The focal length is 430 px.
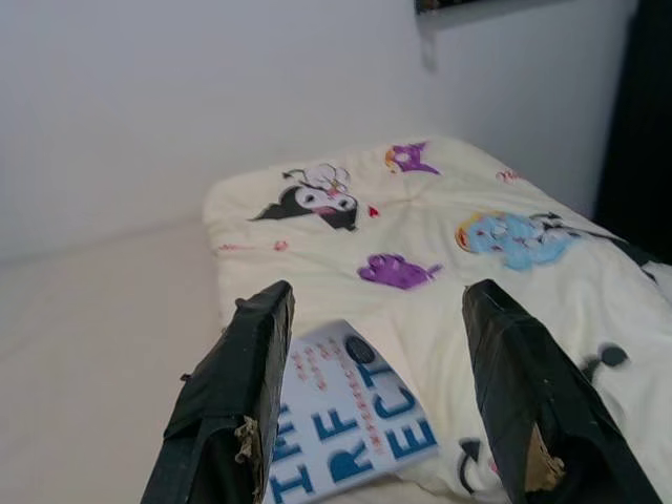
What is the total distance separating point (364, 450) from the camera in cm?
38.0

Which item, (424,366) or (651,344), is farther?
(424,366)

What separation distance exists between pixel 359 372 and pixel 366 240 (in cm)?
31.7

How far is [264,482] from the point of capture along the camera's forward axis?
72 mm

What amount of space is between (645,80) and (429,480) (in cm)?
99.7

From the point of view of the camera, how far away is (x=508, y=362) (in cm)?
7.7

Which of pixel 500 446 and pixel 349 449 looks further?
pixel 349 449

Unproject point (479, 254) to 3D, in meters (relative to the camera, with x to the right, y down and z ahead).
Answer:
(0.207, 0.012, 0.618)

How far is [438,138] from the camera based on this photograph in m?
0.919

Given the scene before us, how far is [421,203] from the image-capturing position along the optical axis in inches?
30.57

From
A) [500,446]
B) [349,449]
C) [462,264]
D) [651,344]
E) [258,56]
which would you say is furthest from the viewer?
[258,56]

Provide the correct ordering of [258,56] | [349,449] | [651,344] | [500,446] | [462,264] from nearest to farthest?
1. [500,446]
2. [651,344]
3. [349,449]
4. [462,264]
5. [258,56]

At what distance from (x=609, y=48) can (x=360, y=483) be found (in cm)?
107.7

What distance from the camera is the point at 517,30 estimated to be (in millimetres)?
912

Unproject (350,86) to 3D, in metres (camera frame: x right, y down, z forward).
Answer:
(0.029, -0.335, 0.893)

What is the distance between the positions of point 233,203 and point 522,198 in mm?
534

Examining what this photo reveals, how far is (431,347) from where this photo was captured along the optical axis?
0.420m

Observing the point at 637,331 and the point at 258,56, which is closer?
the point at 637,331

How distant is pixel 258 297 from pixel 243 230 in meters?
0.684

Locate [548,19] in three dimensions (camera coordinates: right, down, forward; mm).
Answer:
(456, -488, 913)

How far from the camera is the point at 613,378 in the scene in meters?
0.307

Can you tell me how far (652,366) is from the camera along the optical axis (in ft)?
0.996
